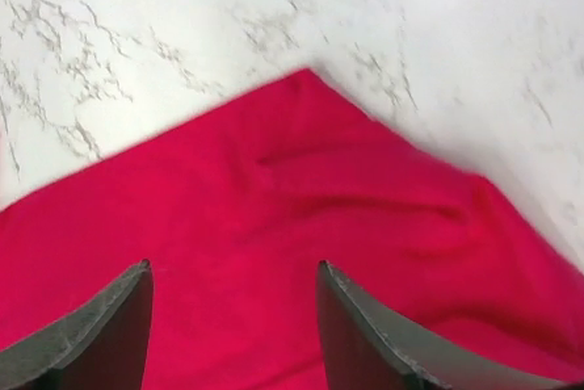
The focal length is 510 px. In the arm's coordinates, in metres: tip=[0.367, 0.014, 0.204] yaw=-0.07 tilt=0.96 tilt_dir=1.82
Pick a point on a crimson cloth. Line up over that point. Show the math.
Crimson cloth: at (284, 181)
Spot straight below the gripper: (358, 247)
Error right in the picture ≈ -0.049 m
Error up in the picture ≈ 0.043 m
Picture right, in the arm's axes = (cos(yaw), sin(yaw)) = (cos(-0.07), sin(-0.07)) = (0.998, -0.070)
Picture up, in the arm's axes = (-sin(yaw), cos(yaw)) = (0.070, 0.998)
Move = error right · picture right + error up · picture up = -0.049 · (0.998, -0.070) + 0.043 · (0.070, 0.998) = (-0.046, 0.046) m
Target = tip + move = (0.367, 0.014) + (-0.046, 0.046) = (0.321, 0.060) m
Distance to move = √((-0.046)² + 0.046²) = 0.065 m
Lined up before moving (within 0.02 m)? 0.065 ≥ 0.02, so no
